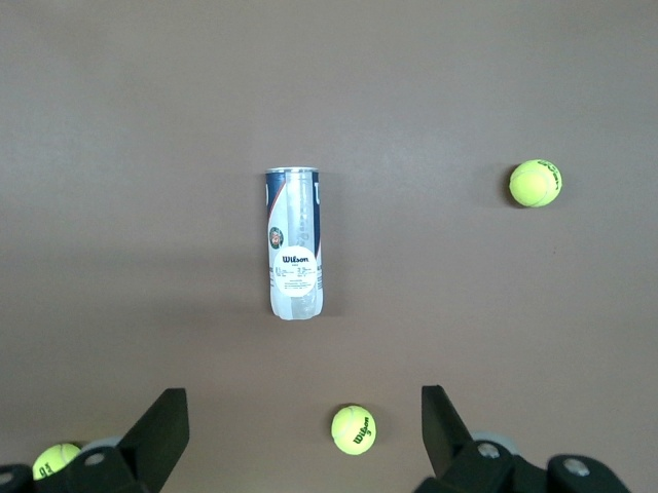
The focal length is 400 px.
- If you number the objects in this photo along a horizontal line so that the can at <291, 187> gets a smaller number than the tennis ball at <536, 182>, do you start counting from the right or left?
A) left B) right
- A
- If the arm picks up objects in order from the right of the image to the left, which does it grab first, the tennis ball at <536, 182> or the can at <291, 187>?
A) the tennis ball B) the can
- A
